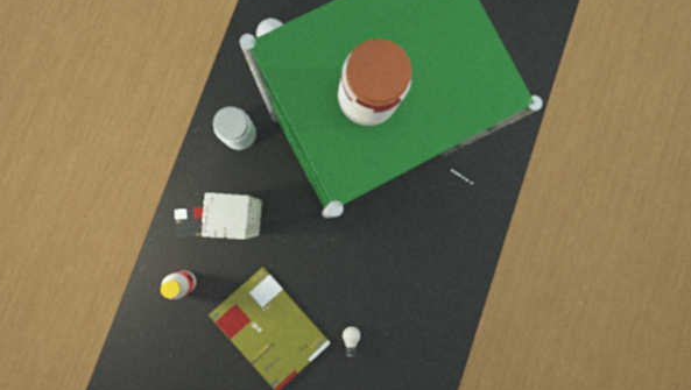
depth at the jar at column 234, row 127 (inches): 37
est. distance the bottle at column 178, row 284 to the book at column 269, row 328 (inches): 8
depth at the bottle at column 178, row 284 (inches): 38
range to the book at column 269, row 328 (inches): 41
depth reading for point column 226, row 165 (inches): 42
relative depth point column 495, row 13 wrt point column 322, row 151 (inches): 20
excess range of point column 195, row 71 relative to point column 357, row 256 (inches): 35
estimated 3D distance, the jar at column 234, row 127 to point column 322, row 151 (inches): 15
